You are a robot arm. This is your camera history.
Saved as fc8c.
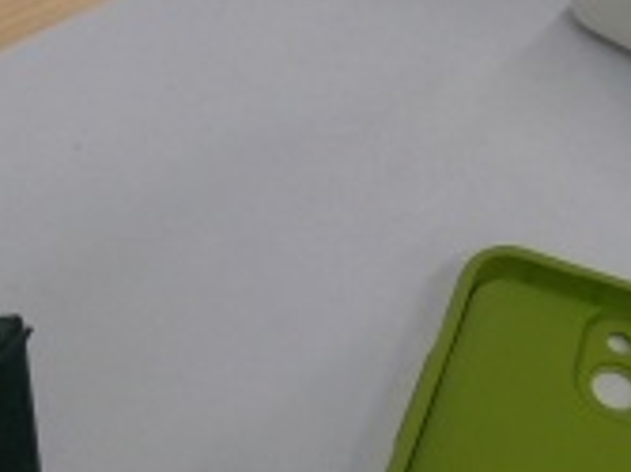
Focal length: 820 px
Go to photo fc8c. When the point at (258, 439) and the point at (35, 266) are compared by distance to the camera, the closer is the point at (258, 439).
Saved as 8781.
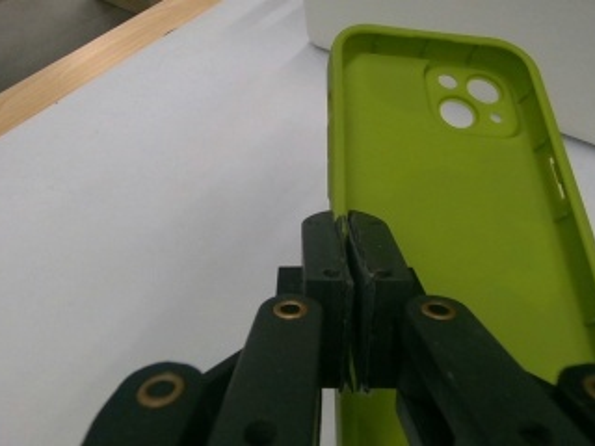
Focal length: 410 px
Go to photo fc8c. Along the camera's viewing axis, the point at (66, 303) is 0.23 m out.
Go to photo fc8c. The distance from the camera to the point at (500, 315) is 0.23 m.
